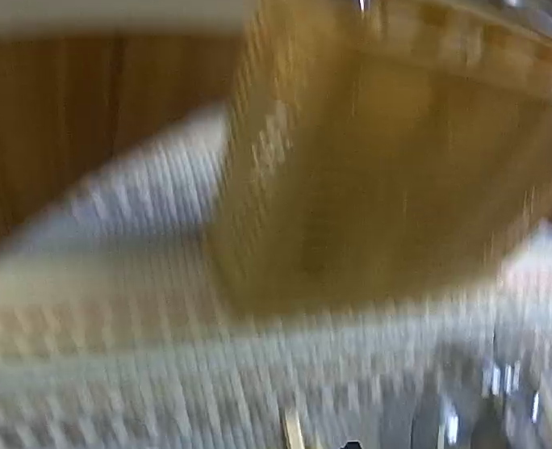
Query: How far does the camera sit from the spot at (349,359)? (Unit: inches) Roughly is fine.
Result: around 9 inches
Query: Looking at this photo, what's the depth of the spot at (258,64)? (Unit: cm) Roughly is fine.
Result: around 18 centimeters
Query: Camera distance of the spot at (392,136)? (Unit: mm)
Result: around 162 millimeters
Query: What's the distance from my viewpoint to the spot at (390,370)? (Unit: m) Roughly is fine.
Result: around 0.23 meters
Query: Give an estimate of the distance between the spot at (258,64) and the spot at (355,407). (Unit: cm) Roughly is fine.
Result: around 15 centimeters
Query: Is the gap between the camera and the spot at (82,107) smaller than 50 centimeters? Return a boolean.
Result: true
